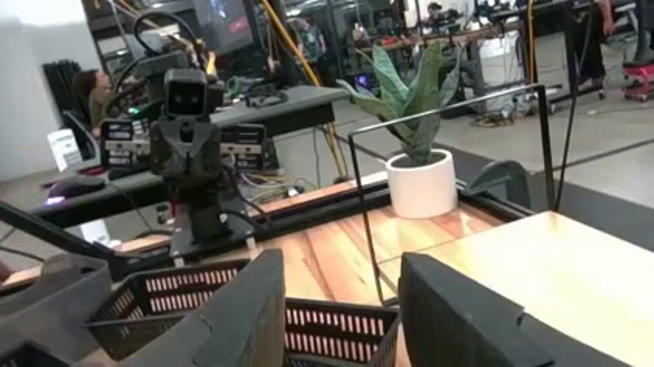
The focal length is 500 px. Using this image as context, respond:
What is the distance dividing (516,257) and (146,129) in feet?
1.396

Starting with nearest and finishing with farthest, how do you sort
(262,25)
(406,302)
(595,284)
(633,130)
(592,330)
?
(406,302)
(592,330)
(595,284)
(262,25)
(633,130)

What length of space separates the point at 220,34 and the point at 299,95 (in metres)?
0.259

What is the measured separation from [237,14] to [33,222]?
2.003ft

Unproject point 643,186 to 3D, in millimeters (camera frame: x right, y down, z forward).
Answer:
(1656, 17, 2706)

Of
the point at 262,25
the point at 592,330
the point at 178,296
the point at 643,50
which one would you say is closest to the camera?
the point at 592,330

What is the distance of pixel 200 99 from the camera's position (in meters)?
0.580

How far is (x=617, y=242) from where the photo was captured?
1.505 ft

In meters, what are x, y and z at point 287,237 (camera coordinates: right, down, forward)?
(-0.060, 0.081, 0.744)

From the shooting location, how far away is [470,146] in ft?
13.252

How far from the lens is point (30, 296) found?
23.48 inches

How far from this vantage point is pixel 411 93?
683 millimetres

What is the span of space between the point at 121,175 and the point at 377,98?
666mm

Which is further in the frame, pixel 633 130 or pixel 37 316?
pixel 633 130

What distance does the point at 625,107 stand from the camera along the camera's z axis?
4290mm

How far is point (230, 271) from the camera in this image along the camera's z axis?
56.0 cm

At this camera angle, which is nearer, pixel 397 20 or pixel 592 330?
pixel 592 330

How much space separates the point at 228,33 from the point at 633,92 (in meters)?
4.307

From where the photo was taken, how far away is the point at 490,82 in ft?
15.908

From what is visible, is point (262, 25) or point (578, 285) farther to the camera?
point (262, 25)

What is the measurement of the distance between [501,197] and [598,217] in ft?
6.785

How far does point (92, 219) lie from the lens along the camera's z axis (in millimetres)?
1037

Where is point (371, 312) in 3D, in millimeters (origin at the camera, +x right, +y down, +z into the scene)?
(35, 104, 409)
